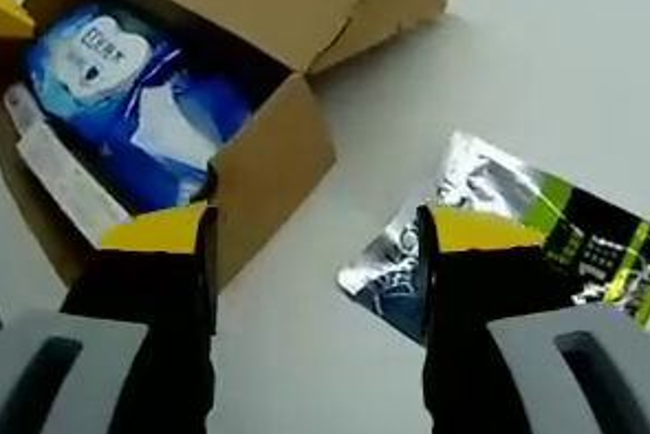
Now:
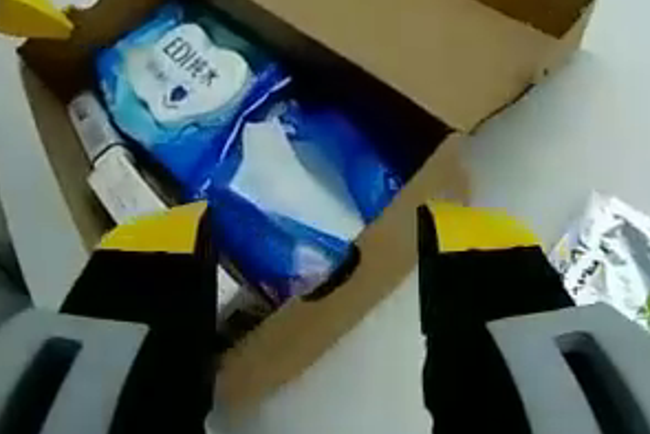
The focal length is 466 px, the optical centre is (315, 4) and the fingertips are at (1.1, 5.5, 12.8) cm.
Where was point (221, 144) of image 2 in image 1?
[123, 109]
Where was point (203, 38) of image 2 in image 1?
[114, 27]
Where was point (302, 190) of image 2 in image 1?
[185, 137]
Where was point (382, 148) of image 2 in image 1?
[251, 100]
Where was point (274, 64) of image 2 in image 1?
[167, 41]
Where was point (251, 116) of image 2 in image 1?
[147, 83]
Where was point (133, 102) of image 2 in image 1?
[57, 87]
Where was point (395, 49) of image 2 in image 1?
[268, 19]
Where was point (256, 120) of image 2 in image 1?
[151, 85]
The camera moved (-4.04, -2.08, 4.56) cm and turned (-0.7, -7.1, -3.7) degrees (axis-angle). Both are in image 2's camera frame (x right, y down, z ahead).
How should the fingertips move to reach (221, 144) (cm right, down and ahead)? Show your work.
In image 1: (123, 109)
Lens distortion: large, but it has little effect on this depth
Corrected for the turn = (123, 109) rotated by (0.7, 7.1, 3.7) degrees = (182, 89)
Disparity in y = 89 - 144 = -55 px
Pixels from centre = 89 - 4 = 85 px
Depth = (focal length * move down - pixels from centre * move ahead) / disparity = (466 * (-2.08) - 85 * 4.56) / (-55) = (-969.28 - 387.6) / (-55) = -1356.88 / (-55) = 24.7 cm
Right of the camera: about -5.2 cm
Down from the camera: about 7.8 cm
Offset = (right, down, depth) - fingertips = (-5.2, 7.8, 24.7) - (1.1, 5.5, 12.8) = (-6.3, 2.3, 11.9) cm
If I closed now, would that point be between the fingertips? no
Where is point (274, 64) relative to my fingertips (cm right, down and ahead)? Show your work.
In image 1: (167, 41)
Lens distortion: too large to triangulate
Depth by eye: about 28.3 cm
Right of the camera = (x - centre x) * depth / focal length = (274 - 315) * 28.3 / 466 = -2.5 cm
Down from the camera = (y - centre y) * depth / focal length = (64 - 4) * 28.3 / 466 = 3.6 cm
Offset = (right, down, depth) - fingertips = (-2.5, 3.6, 28.3) - (1.1, 5.5, 12.8) = (-3.6, -1.9, 15.5) cm
If I closed now, would that point be between the fingertips? no
